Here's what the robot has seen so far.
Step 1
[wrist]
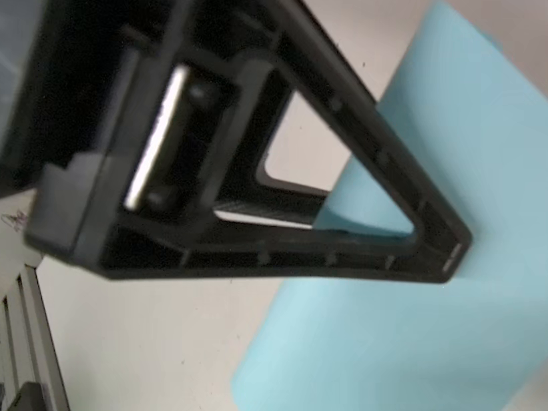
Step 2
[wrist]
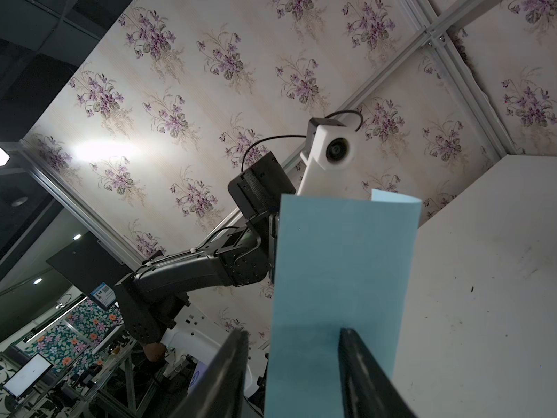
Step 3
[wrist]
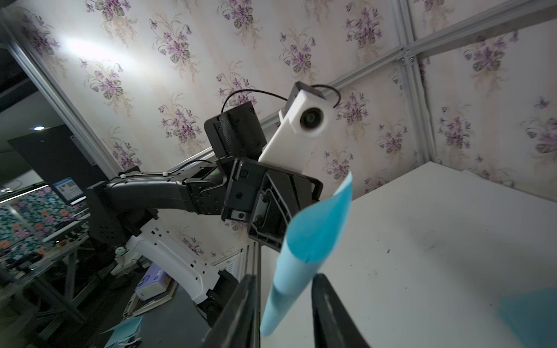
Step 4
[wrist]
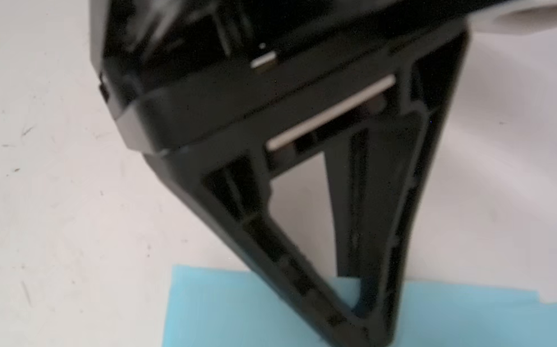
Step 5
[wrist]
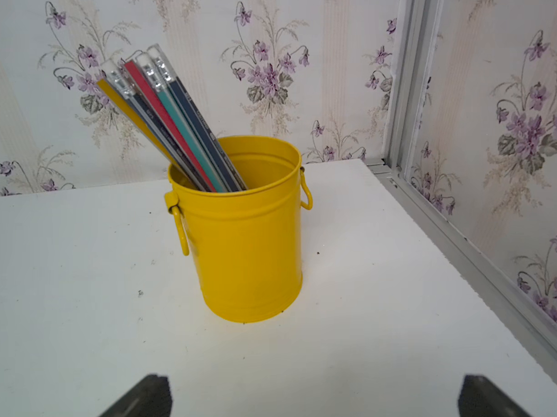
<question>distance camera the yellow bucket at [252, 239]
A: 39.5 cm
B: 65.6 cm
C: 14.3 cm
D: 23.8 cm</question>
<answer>D</answer>
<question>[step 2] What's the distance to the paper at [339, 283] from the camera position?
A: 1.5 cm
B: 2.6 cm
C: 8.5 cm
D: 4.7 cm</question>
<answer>C</answer>
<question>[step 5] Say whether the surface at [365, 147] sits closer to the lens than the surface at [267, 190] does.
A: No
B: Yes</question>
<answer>A</answer>
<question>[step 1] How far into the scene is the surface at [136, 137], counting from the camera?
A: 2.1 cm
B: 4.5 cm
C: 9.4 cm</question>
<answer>C</answer>
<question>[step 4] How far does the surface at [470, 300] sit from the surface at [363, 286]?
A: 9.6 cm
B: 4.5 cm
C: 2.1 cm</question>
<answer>B</answer>
